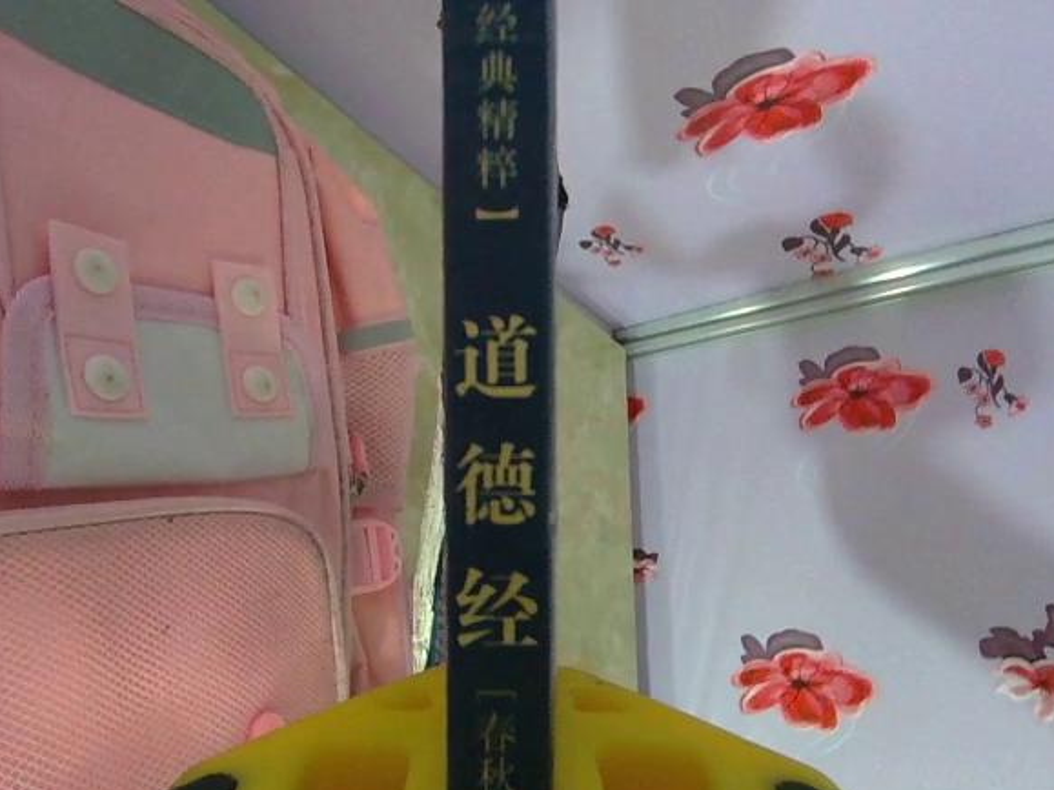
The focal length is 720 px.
Question: Using clock directions with 12 straight ahead, is the pink buckle at (86, 263) nearer 9 o'clock or 3 o'clock for someone behind the camera facing the same way?
Answer: 9 o'clock

Question: If this photo were printed on thin paper and viewed from the back against a light, which side would the pink buckle at (86, 263) be on, left or right?
Answer: right

